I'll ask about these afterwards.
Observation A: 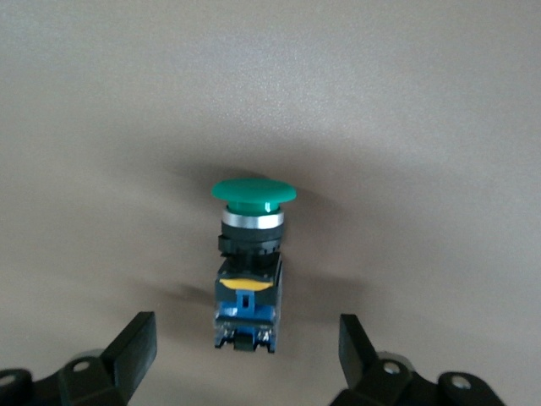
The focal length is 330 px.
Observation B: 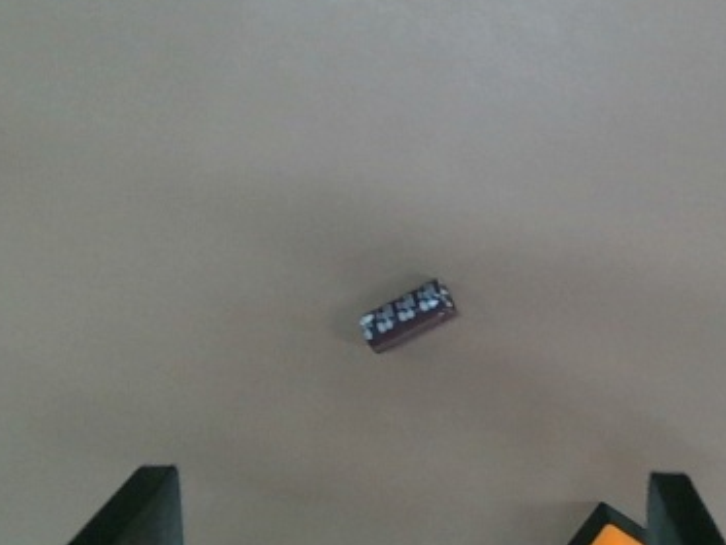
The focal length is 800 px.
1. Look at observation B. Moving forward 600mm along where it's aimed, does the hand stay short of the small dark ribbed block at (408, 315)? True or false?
False.
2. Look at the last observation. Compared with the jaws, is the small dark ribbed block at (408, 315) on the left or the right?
left
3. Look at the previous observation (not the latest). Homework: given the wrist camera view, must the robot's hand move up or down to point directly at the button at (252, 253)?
Should be up.
